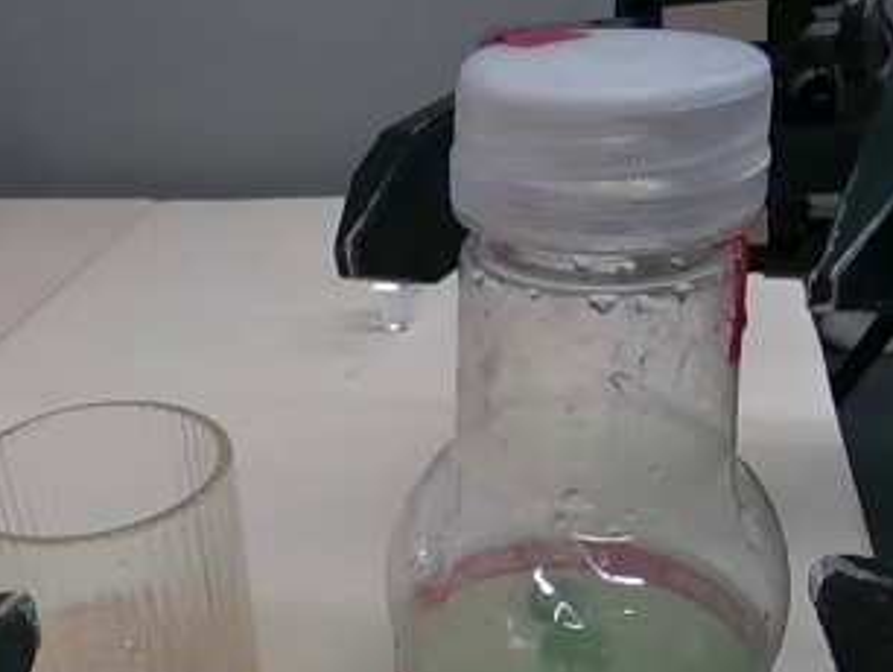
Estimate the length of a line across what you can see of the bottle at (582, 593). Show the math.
Actual span ≈ 6.0 cm
Opposite edges: (389, 593), (786, 593)
Span in pixels = 786 - 389 = 397 px
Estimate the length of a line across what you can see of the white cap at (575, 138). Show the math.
Actual span ≈ 3.8 cm
Opposite edges: (456, 138), (766, 138)
Span in pixels = 766 - 456 = 310 px
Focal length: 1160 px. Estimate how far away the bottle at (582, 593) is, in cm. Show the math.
Depth = focal length · actual span / span in pixels = 1160 · 6.0 / 397 = 17.5 cm
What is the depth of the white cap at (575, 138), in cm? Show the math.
Depth = focal length · actual span / span in pixels = 1160 · 3.8 / 310 = 14.2 cm
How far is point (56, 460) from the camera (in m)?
0.303
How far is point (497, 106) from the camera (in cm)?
14.1
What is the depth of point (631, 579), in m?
0.165
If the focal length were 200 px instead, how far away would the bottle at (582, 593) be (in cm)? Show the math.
Depth = focal length · actual span / span in pixels = 200 · 6.0 / 397 = 3.0 cm
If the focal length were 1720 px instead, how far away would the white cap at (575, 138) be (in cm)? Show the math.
Depth = focal length · actual span / span in pixels = 1720 · 3.8 / 310 = 21.1 cm
